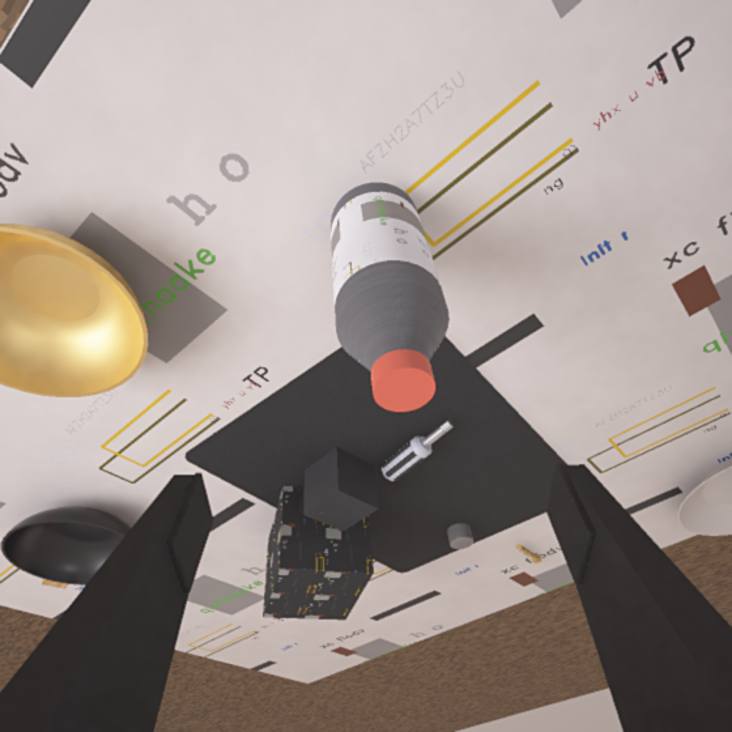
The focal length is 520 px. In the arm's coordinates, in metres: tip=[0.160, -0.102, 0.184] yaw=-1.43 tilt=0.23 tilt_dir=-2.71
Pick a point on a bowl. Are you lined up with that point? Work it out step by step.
Bowl: pixel (64, 316)
Going straight down, the gripper lands at: (339, 123)
Error right in the image: about -0.219 m
Error up in the image: about -0.128 m
Image right, in the arm's axes = (cos(yaw), sin(yaw)) = (cos(-1.43), sin(-1.43)) = (0.140, -0.990)
Image up, in the arm's axes = (-sin(yaw), cos(yaw)) = (0.990, 0.140)
Move = error right * image right + error up * image up = -0.219 * (0.140, -0.990) + (-0.128) * (0.990, 0.140) = (-0.157, 0.199) m
Goal = tip + move = (0.160, -0.102) + (-0.157, 0.199) = (0.003, 0.097) m
Length of the move = sqrt((-0.157)^2 + 0.199^2) = 0.253 m
Lined up (within 0.02 m)? 0.253 >= 0.02, so no
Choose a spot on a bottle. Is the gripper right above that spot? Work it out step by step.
Bottle: pixel (387, 293)
Going straight down, the gripper lands at: (339, 123)
Error right in the image: about 0.017 m
Error up in the image: about -0.043 m
Image right, in the arm's axes = (cos(yaw), sin(yaw)) = (cos(-1.43), sin(-1.43)) = (0.140, -0.990)
Image up, in the arm's axes = (-sin(yaw), cos(yaw)) = (0.990, 0.140)
Move = error right * image right + error up * image up = 0.017 * (0.140, -0.990) + (-0.043) * (0.990, 0.140) = (-0.040, -0.023) m
Goal = tip + move = (0.160, -0.102) + (-0.040, -0.023) = (0.120, -0.125) m
Length of the move = sqrt((-0.040)^2 + (-0.023)^2) = 0.046 m
Lined up (within 0.02 m)? 0.046 >= 0.02, so no
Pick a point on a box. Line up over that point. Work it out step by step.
Box: pixel (314, 564)
Going straight down, the gripper lands at: (339, 123)
Error right in the image: about -0.053 m
Error up in the image: about -0.383 m
Image right, in the arm's axes = (cos(yaw), sin(yaw)) = (cos(-1.43), sin(-1.43)) = (0.140, -0.990)
Image up, in the arm's axes = (-sin(yaw), cos(yaw)) = (0.990, 0.140)
Move = error right * image right + error up * image up = -0.053 * (0.140, -0.990) + (-0.383) * (0.990, 0.140) = (-0.387, -0.001) m
Goal = tip + move = (0.160, -0.102) + (-0.387, -0.001) = (-0.227, -0.103) m
Length of the move = sqrt((-0.387)^2 + (-0.001)^2) = 0.387 m
Lined up to begin with (within 0.02 m)? 0.387 >= 0.02, so no
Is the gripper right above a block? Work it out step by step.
Block: pixel (340, 489)
Going straight down, the gripper lands at: (339, 123)
Error right in the image: about -0.021 m
Error up in the image: about -0.315 m
Image right, in the arm's axes = (cos(yaw), sin(yaw)) = (cos(-1.43), sin(-1.43)) = (0.140, -0.990)
Image up, in the arm's axes = (-sin(yaw), cos(yaw)) = (0.990, 0.140)
Move = error right * image right + error up * image up = -0.021 * (0.140, -0.990) + (-0.315) * (0.990, 0.140) = (-0.315, -0.023) m
Goal = tip + move = (0.160, -0.102) + (-0.315, -0.023) = (-0.155, -0.125) m
Length of the move = sqrt((-0.315)^2 + (-0.023)^2) = 0.316 m
Lined up (within 0.02 m)? 0.316 >= 0.02, so no
